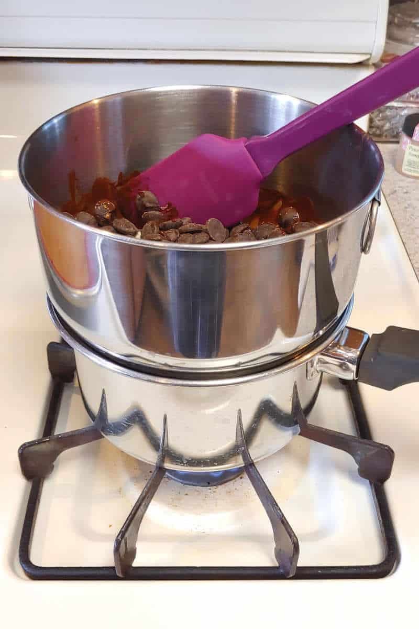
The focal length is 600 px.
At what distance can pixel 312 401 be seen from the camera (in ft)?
1.65

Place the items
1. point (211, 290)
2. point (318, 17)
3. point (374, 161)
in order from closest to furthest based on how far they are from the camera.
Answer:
point (211, 290) → point (374, 161) → point (318, 17)

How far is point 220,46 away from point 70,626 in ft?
2.02

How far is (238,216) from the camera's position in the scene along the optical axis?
1.72ft

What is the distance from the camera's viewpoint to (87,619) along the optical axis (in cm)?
38

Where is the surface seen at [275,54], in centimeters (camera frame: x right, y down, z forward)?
(8, -31, 71)

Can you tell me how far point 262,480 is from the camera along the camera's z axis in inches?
18.1

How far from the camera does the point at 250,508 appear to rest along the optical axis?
0.48 metres

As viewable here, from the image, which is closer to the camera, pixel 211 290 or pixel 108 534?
pixel 211 290

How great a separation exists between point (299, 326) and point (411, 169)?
0.51m

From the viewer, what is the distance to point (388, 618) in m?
0.39

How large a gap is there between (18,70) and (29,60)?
0.02m

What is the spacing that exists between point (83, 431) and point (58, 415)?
6cm

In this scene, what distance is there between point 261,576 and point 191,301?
0.68 feet

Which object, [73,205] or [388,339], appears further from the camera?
[73,205]

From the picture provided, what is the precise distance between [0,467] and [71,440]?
0.20 feet

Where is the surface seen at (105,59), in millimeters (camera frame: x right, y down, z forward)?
(-127, -311, 729)

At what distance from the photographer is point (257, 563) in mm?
436

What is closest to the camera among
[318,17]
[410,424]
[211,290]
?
[211,290]

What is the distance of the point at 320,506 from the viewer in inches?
18.8

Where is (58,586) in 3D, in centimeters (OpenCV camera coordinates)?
(-10, 18, 40)

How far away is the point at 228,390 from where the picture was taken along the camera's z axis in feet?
1.38

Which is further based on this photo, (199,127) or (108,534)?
(199,127)
